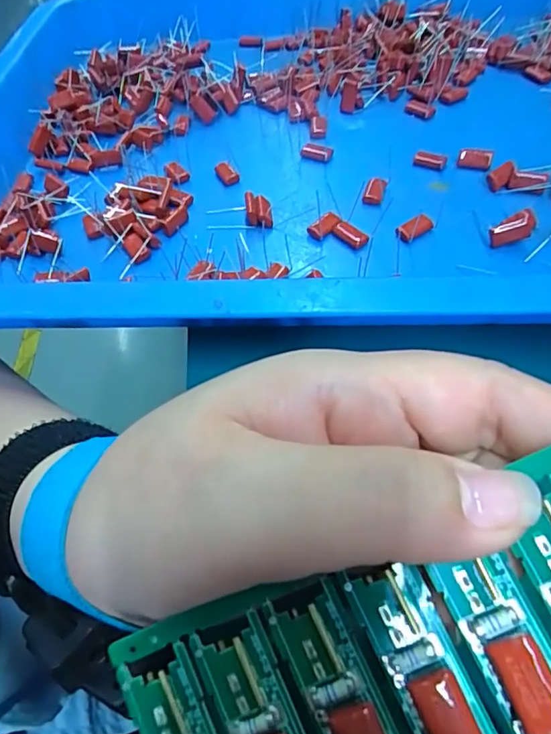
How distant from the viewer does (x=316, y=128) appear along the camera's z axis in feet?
0.97

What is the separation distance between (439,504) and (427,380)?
0.096ft

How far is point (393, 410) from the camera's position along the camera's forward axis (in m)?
0.11

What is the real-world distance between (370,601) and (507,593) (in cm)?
2.6

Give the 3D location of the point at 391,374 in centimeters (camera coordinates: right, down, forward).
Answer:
(2.5, 0.2, 11.4)

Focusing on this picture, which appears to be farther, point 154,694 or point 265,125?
point 265,125

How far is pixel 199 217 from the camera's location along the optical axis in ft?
0.85

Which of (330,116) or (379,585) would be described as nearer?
(379,585)

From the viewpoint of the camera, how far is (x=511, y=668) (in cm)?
9.6

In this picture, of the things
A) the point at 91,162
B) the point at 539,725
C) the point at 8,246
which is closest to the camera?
the point at 539,725

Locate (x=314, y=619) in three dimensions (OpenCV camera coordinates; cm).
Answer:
(0.8, 5.1, 10.4)

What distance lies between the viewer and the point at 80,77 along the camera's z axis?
0.34 metres

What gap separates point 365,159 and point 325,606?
0.24m

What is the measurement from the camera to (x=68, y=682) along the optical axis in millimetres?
159

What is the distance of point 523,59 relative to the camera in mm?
334

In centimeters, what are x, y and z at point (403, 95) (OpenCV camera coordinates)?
(7.3, -15.7, 31.2)

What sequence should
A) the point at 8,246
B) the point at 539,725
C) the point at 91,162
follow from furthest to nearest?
the point at 91,162, the point at 8,246, the point at 539,725

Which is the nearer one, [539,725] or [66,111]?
[539,725]

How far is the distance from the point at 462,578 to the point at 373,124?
0.27 meters

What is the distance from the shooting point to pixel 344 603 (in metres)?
0.10

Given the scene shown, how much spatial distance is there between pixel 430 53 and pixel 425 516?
0.32m

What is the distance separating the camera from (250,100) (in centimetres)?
32.1
